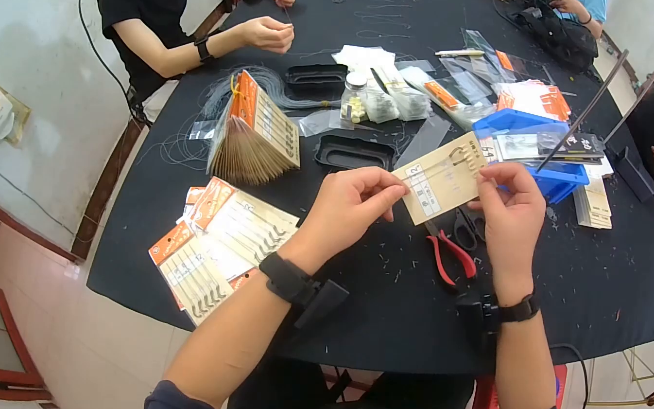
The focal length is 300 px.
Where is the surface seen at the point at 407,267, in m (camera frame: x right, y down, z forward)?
(0.101, 0.080, 0.364)

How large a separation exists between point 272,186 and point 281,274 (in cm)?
16.4

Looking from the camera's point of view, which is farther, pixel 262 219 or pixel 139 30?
pixel 139 30

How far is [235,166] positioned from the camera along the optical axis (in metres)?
0.380

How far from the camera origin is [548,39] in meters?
0.566

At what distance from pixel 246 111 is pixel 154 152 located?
241mm

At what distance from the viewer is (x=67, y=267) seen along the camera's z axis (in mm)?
928

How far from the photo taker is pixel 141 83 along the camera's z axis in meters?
0.690

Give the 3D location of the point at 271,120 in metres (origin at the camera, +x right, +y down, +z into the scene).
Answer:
(-0.070, -0.106, 0.365)

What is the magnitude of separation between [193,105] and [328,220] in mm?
359

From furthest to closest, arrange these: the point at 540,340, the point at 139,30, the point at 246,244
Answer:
the point at 139,30, the point at 246,244, the point at 540,340

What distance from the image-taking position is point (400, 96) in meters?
0.453

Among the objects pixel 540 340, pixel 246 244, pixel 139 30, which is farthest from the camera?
pixel 139 30

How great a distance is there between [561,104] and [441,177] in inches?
18.36

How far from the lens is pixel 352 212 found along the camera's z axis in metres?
0.305

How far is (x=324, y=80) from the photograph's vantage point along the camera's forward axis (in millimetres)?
487

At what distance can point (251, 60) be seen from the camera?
532 mm

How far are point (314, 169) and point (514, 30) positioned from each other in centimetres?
75.8

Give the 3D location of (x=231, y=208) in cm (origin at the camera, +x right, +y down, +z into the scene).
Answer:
(-12.7, 0.6, 38.5)

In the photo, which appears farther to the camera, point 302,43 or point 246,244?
point 302,43

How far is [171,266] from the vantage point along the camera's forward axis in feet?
1.145

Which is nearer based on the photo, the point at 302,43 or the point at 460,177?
the point at 460,177

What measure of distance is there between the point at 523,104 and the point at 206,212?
605 mm
